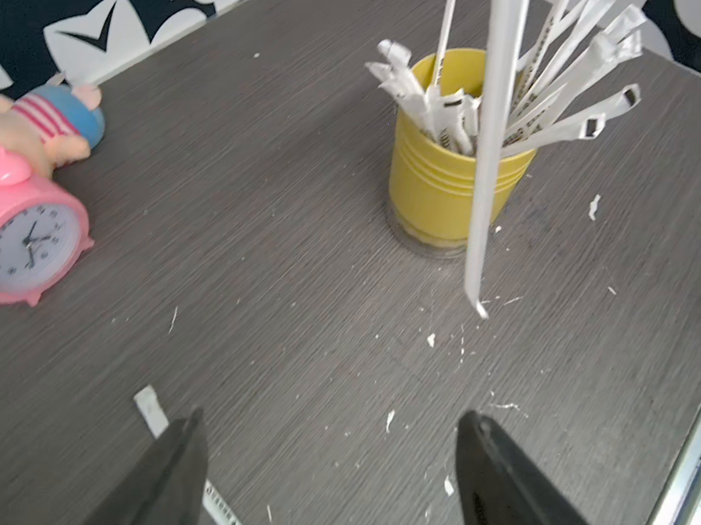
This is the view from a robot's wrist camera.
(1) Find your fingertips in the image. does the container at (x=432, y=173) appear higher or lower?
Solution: Higher.
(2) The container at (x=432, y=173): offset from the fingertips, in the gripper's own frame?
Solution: 0.085 m right; 0.043 m down; 0.243 m forward.
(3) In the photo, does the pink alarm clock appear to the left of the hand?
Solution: Yes.
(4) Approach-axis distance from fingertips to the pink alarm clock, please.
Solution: 0.245 m.
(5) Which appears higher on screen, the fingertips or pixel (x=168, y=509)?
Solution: The fingertips.
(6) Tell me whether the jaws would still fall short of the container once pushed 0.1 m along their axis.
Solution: Yes.
